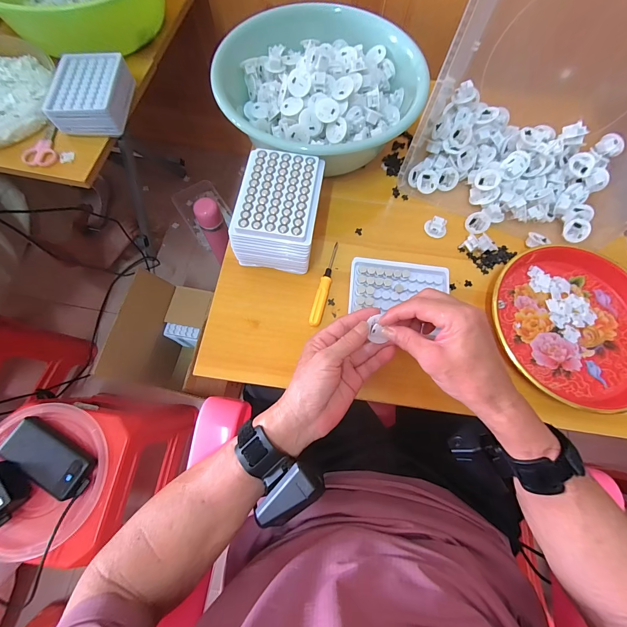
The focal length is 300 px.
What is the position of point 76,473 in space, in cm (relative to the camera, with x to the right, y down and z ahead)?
(-39.0, 26.3, 49.6)

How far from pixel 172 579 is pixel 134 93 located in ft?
2.176

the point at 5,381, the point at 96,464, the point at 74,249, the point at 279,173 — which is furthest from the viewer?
the point at 5,381

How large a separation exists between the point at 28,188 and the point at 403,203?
689mm

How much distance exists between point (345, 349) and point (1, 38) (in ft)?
2.323

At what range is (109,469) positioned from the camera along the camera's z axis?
1.702ft

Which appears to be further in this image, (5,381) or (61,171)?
(5,381)

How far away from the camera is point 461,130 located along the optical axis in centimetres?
42.1

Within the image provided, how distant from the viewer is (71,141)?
0.465 metres

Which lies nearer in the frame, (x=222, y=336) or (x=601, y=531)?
(x=601, y=531)

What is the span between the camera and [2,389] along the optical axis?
836mm

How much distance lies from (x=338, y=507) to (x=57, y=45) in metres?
0.783

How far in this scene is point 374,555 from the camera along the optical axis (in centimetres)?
28.7

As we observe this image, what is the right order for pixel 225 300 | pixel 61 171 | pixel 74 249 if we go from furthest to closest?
pixel 74 249 > pixel 61 171 > pixel 225 300

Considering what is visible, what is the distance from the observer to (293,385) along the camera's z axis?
0.310 metres

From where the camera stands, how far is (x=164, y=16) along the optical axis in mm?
537

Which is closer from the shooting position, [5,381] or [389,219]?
[389,219]

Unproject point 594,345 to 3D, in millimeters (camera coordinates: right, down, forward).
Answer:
(370, 42, 397)

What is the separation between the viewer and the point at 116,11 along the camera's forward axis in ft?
1.535

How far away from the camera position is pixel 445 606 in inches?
10.00

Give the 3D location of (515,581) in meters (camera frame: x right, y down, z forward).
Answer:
(0.222, 0.296, 0.332)

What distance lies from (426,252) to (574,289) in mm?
206

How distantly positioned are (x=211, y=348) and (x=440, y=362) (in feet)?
0.877
